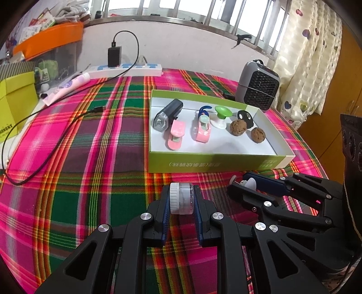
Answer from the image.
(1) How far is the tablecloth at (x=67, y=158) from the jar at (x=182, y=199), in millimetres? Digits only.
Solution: 155
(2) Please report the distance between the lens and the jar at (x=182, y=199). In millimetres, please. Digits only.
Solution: 102
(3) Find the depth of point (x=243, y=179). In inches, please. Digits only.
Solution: 6.0
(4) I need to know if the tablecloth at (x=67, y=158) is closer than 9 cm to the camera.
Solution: nope
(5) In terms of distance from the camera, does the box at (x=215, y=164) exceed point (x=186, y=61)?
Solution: nope
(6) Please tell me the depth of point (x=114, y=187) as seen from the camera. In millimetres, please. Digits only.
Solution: 132
